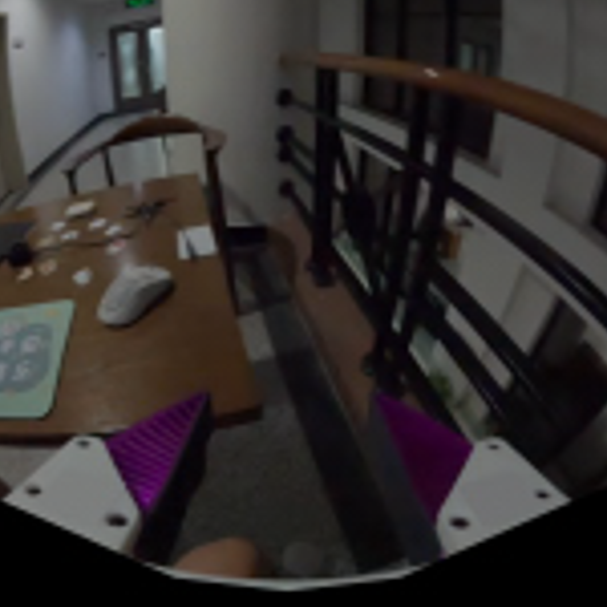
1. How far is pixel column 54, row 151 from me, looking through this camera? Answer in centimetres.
Estimated at 369.5 cm.
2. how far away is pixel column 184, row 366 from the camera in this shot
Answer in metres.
0.381 m or so.
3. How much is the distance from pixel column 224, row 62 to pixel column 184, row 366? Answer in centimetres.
About 152.0 cm apart.
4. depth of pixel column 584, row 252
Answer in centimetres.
244.1 cm, roughly.
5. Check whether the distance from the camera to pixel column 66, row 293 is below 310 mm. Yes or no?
no
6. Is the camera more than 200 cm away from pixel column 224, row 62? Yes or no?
no
